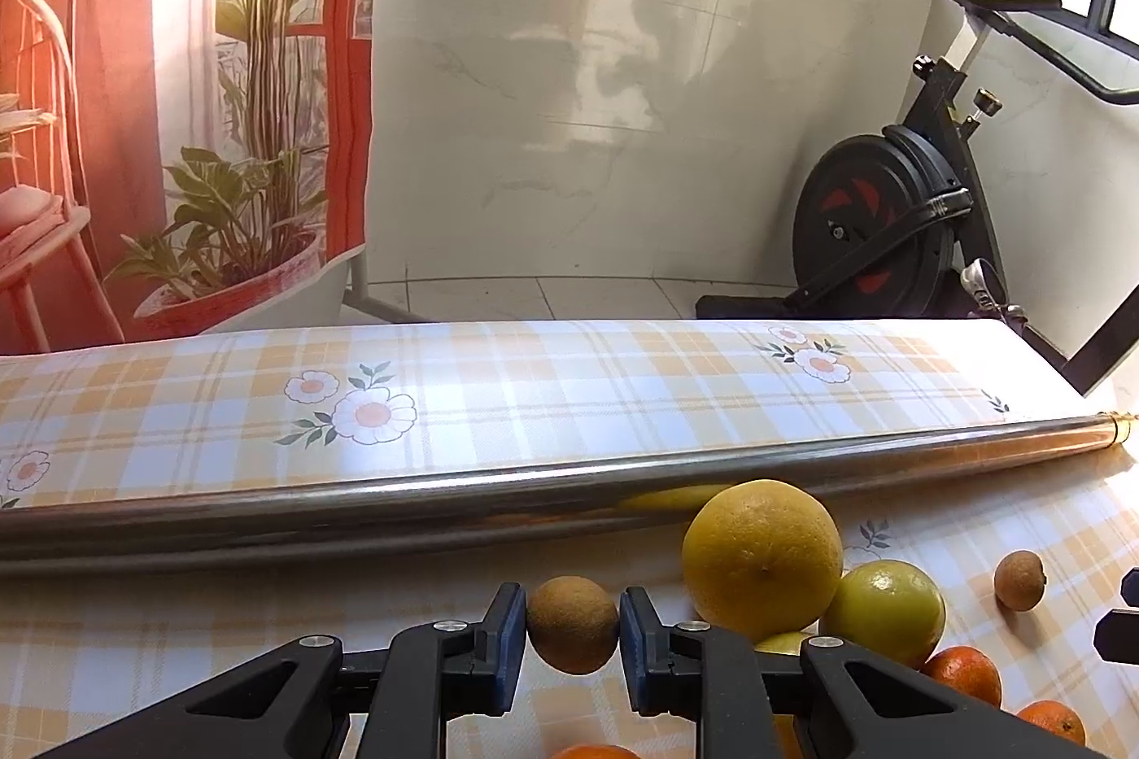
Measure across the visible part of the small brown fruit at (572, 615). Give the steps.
Actual size ≈ 2.4 cm
Edges: (572, 576), (572, 674)
Size in the image = 674 − 576 = 98 px
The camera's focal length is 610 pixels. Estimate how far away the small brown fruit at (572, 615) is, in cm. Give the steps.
Depth = focal length × actual size ÷ size in the image = 610 × 2.4 ÷ 98 = 14.9 cm
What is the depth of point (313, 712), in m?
0.077
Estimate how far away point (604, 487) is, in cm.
22.0
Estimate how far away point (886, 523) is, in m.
0.262
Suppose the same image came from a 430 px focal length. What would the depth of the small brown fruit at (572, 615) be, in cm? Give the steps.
Depth = focal length × actual size ÷ size in the image = 430 × 2.4 ÷ 98 = 10.5 cm
